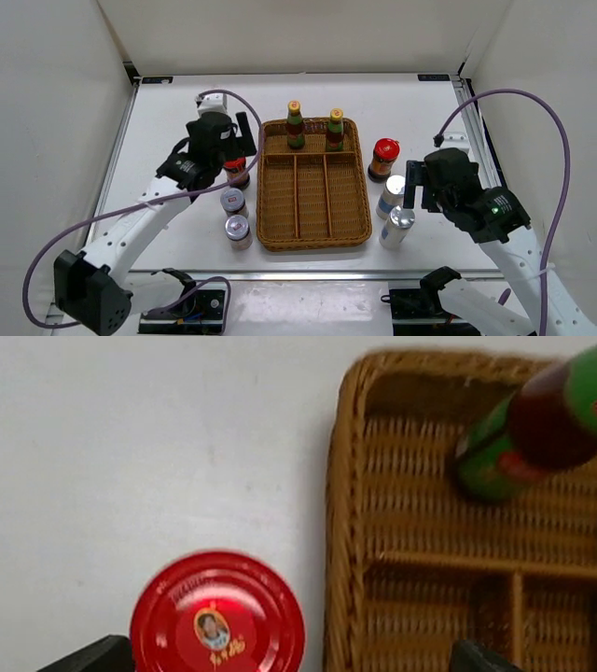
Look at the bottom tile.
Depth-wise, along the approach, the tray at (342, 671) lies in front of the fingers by 2.9 in.
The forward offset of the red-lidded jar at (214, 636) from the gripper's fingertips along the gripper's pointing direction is 1.6 in.
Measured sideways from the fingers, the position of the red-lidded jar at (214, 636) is 1.2 in left.
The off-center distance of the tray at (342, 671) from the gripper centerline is 0.9 in right.
